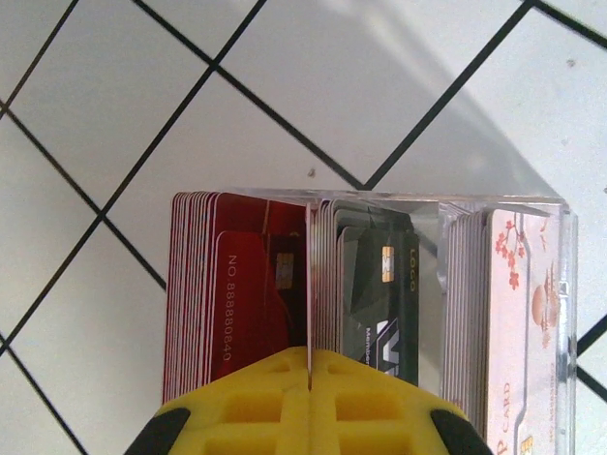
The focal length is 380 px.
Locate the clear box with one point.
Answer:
(428, 201)

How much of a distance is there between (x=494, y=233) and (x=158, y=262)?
0.508ft

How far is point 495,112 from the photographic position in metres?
0.154

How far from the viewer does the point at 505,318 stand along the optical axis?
108 millimetres

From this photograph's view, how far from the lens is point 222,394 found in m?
0.070

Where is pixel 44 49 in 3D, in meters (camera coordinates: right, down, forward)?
(-0.153, -0.105, 0.223)

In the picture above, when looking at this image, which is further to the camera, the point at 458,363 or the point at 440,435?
the point at 458,363

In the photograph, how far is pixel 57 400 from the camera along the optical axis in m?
0.206

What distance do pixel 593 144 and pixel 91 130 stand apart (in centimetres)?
23.7

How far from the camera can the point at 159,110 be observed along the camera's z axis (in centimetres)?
19.8

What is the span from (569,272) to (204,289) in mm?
133

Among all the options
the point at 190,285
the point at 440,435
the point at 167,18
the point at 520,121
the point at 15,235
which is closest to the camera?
the point at 440,435

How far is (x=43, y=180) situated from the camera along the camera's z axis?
0.218 m

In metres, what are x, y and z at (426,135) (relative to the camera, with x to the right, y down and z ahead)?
(0.052, -0.039, 0.161)

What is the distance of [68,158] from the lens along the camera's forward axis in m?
0.213

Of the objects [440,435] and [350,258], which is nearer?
[440,435]

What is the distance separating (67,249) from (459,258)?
0.203m

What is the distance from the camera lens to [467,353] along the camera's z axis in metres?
0.106
